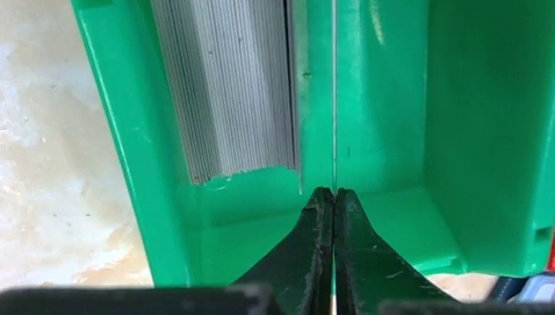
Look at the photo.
(1) Report the depth value at the thin card at [333, 33]. Reply in plain English.
Solution: The range from the camera to the thin card at [333, 33] is 18.8 centimeters.
(2) hey which is further back, the surface at [257, 209] or the surface at [190, 128]
Reply in plain English.
Solution: Measured from the camera, the farther of the surface at [257, 209] and the surface at [190, 128] is the surface at [257, 209].
(3) Give the pixel coordinates of a grey card.
Solution: [213, 21]
